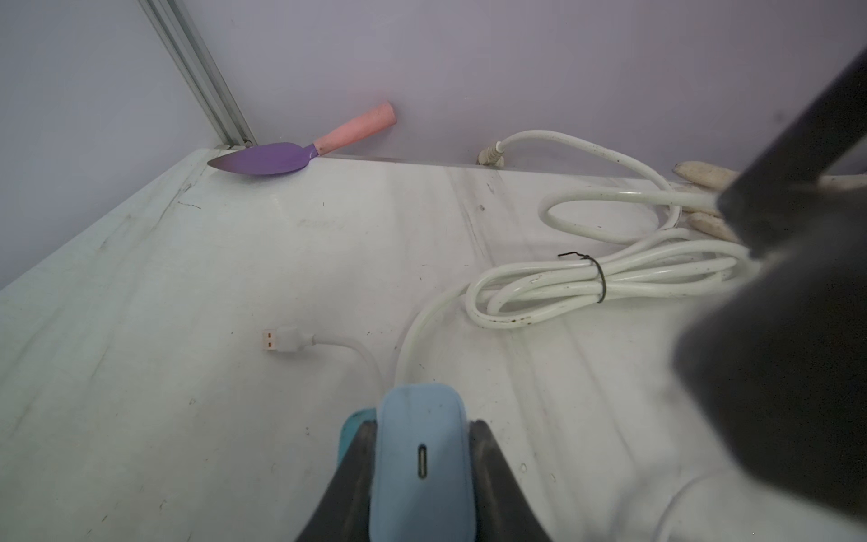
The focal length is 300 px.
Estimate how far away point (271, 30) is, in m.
0.367
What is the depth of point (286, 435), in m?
0.172
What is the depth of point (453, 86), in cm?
35.0
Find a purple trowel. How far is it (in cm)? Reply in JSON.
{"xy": [272, 159], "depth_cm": 36.1}
